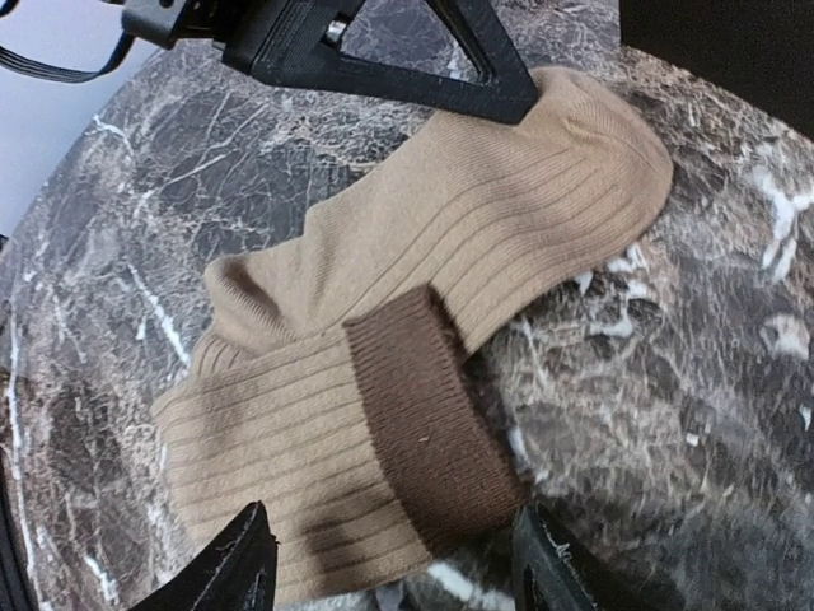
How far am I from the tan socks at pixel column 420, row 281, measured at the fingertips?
Close to 6.5 cm.
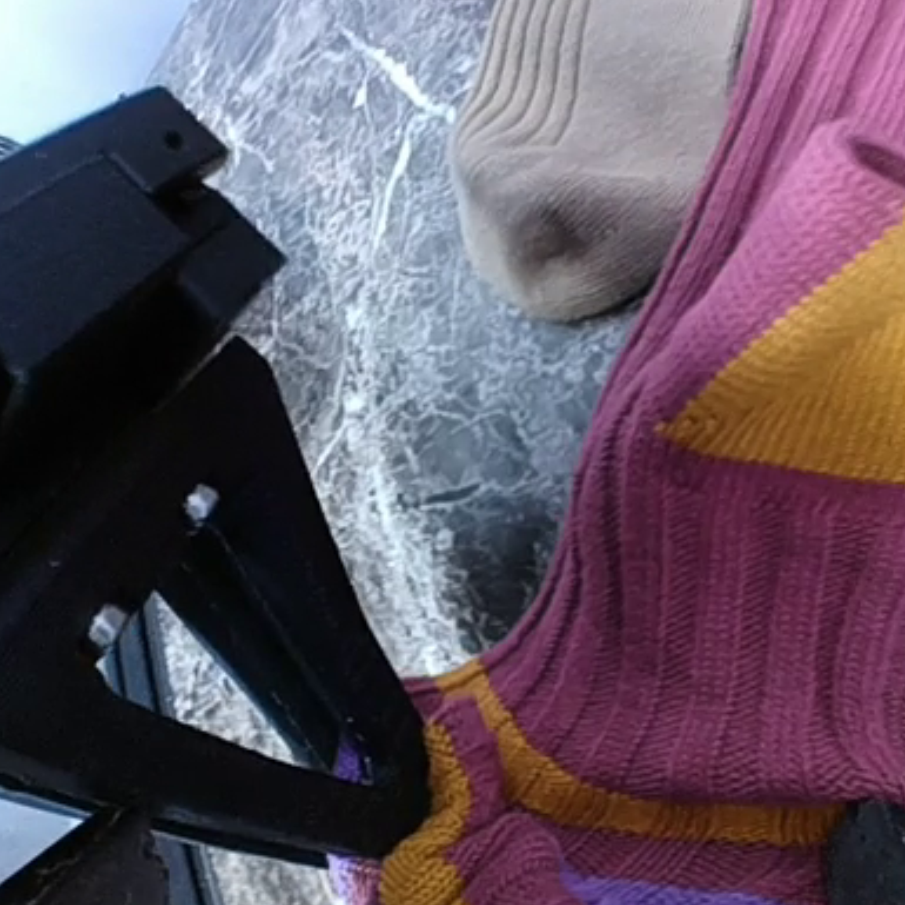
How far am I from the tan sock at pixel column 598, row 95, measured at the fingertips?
Close to 14.1 cm.
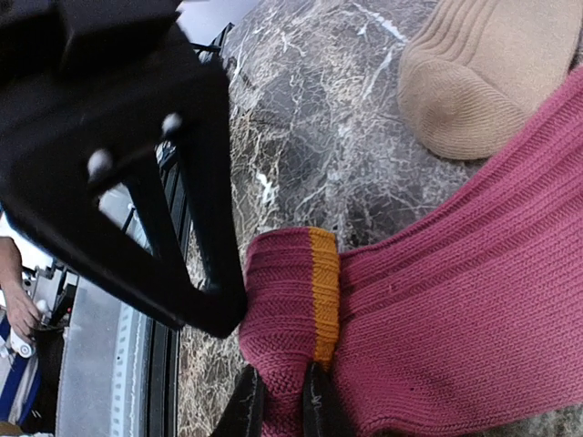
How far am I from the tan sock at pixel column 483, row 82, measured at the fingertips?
Close to 11.6 cm.
